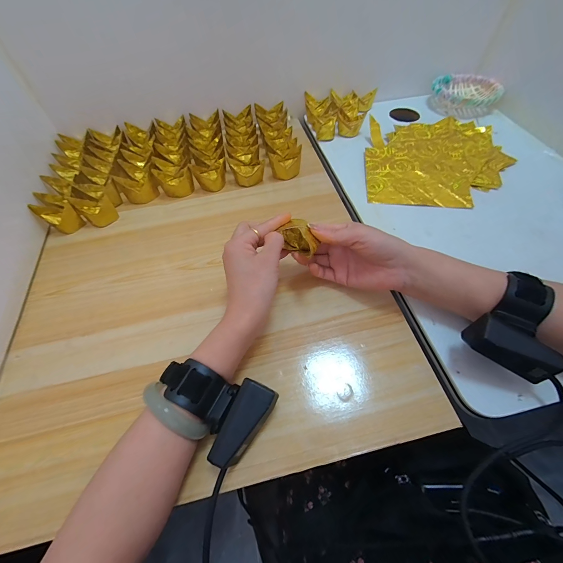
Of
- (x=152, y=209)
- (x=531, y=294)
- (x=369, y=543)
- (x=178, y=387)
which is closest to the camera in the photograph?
(x=178, y=387)

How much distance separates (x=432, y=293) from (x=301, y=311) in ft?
0.457

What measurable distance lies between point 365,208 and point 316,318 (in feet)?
0.629

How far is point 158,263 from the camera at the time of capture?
37.0cm

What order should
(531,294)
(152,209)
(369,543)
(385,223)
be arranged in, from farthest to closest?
(152,209), (385,223), (369,543), (531,294)

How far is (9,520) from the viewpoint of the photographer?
229 millimetres

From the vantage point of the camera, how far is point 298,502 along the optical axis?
1.202 ft

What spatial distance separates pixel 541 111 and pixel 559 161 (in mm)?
126

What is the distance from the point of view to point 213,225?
40.6cm

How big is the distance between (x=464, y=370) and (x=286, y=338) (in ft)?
0.593

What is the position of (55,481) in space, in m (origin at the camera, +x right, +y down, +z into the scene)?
(-0.203, 0.179, 0.241)

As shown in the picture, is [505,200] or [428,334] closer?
[428,334]

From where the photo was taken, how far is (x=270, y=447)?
245 mm

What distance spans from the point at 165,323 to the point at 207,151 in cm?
33.3

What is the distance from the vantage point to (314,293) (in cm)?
33.1

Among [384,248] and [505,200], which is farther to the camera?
[505,200]

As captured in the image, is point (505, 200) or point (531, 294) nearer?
point (531, 294)

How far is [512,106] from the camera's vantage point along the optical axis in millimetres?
533

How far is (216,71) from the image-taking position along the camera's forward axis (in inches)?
30.46

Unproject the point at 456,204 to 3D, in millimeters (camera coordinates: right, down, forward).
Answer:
(257, -114, 395)

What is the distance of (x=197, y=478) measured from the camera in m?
0.237

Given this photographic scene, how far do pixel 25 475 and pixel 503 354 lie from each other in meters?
0.438

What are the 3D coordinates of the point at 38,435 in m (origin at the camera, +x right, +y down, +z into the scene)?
(-0.237, 0.150, 0.262)
